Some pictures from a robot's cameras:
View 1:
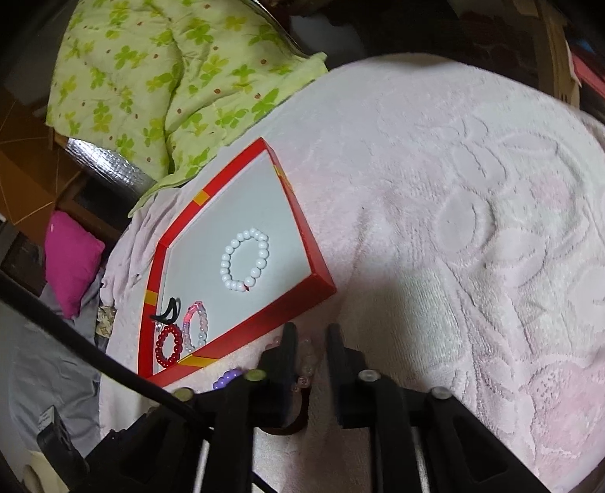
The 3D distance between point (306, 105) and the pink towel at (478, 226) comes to 389 mm.
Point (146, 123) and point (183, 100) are 166 mm apart.
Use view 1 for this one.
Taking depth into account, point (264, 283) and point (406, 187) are 140 mm apart.
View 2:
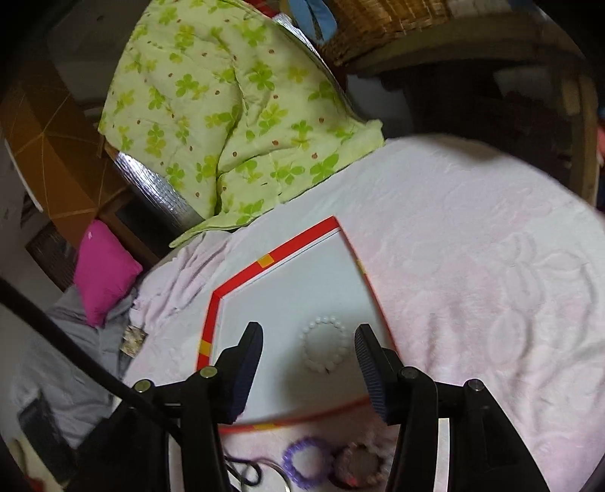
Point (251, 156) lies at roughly 724 mm from the camera.
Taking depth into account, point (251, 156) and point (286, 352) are 687 mm apart.
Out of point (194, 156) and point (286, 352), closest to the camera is point (286, 352).
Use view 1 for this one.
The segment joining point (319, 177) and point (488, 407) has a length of 240 mm.
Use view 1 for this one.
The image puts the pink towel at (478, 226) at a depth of 121 mm.
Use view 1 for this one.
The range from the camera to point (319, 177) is 242 mm.
